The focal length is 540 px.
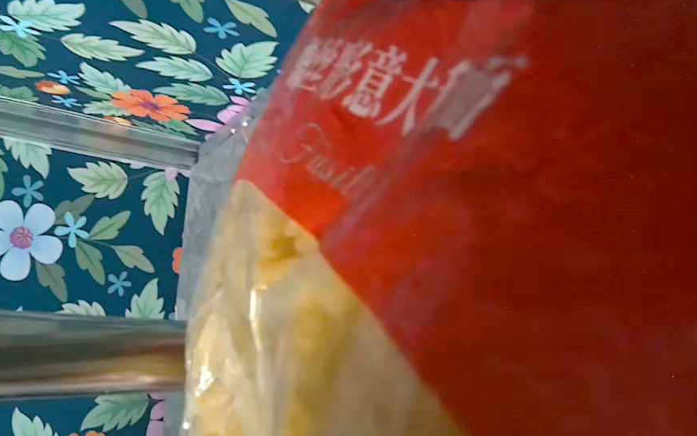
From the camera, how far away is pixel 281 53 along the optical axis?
0.496 meters

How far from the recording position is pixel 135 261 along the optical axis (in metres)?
0.701

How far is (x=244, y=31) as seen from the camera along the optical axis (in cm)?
46.1

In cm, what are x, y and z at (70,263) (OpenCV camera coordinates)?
(-34.9, 5.2, 65.5)

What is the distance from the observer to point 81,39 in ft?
1.557

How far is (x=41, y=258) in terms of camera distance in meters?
0.636

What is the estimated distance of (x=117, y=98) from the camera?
603 mm

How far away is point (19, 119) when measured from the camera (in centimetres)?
61.9

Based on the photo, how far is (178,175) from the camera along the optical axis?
750 millimetres

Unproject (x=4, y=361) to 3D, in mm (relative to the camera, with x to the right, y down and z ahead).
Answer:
(-116, 45, 176)

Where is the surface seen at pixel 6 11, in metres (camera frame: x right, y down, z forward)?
(-0.295, -0.166, 0.431)

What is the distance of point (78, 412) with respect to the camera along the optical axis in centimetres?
64.2
